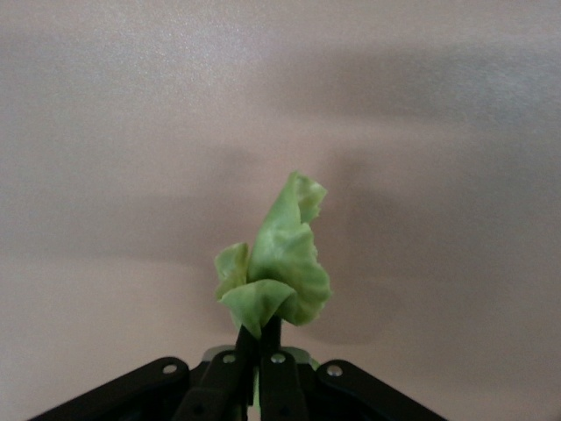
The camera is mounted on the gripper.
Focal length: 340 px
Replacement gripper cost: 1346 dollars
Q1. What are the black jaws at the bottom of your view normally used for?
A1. Gripping and holding objects

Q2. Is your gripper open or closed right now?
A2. Your question is about my gripper, and it is closed, with its fingertips together on a green item.

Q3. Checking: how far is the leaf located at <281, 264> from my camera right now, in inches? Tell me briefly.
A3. 5.3 inches, roughly.

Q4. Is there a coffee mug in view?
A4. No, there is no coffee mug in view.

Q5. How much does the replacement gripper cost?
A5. 1346 dollars

